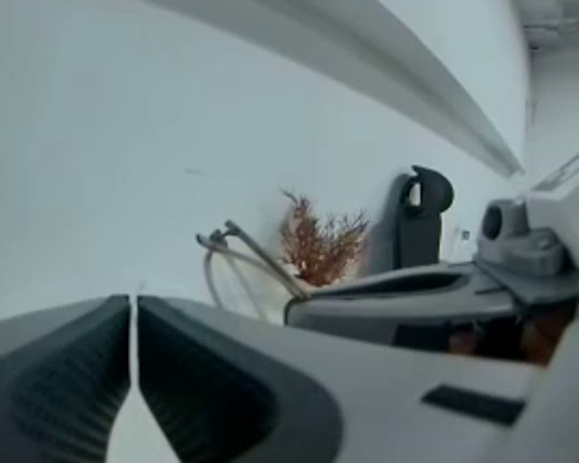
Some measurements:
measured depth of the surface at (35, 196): 381 millimetres
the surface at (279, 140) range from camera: 742 millimetres
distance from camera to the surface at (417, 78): 1234 millimetres
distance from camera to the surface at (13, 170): 343 millimetres
